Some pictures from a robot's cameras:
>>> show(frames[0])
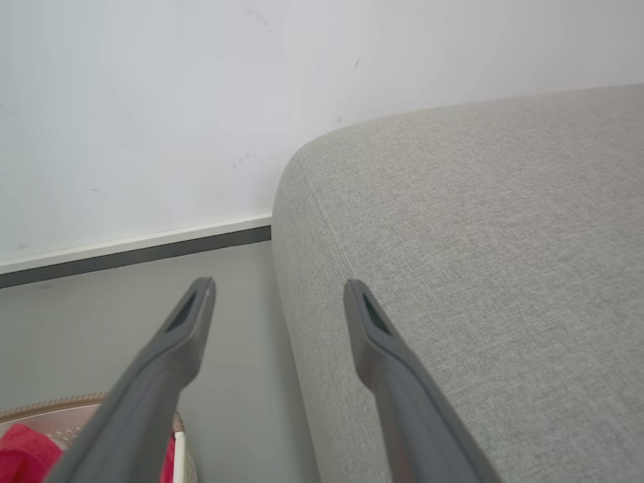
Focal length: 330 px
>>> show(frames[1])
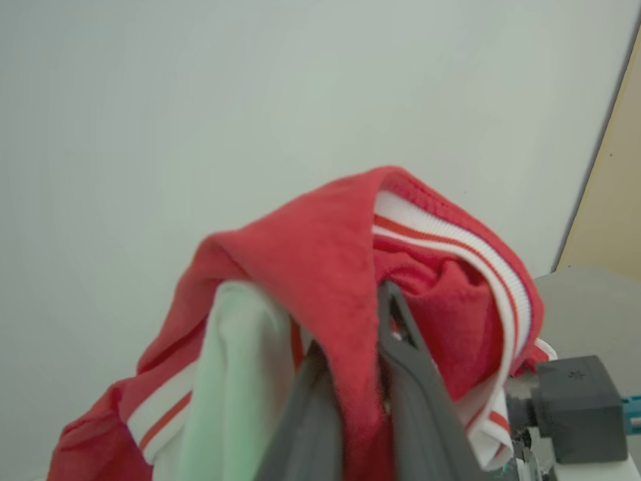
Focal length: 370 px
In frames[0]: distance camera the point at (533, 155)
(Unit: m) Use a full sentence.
The range from the camera to the point at (533, 155) is 0.277m.

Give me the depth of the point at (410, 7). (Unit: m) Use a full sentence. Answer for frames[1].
Relative to the camera, the point at (410, 7) sits at a depth of 0.750m.

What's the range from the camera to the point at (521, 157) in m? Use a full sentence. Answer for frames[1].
From the lens, the point at (521, 157) is about 1.148m away.

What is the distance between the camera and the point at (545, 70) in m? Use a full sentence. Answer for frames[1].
Seen from the camera, the point at (545, 70) lies at a depth of 1.084m.

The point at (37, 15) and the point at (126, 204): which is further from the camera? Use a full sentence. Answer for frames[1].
Comparing the point at (37, 15) with the point at (126, 204), the object at greater depth is the point at (126, 204).

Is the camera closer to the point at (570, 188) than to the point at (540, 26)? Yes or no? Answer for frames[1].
No

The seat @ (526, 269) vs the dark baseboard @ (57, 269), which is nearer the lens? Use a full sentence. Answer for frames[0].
In the depth comparison of the seat @ (526, 269) and the dark baseboard @ (57, 269), the closer one is the seat.

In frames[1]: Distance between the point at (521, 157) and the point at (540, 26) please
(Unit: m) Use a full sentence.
Taking depth into account, the point at (521, 157) and the point at (540, 26) are 0.367m apart.

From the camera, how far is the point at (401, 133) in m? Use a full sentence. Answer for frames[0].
Measured from the camera, the point at (401, 133) is 0.346m away.

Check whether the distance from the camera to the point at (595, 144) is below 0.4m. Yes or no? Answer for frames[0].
Yes

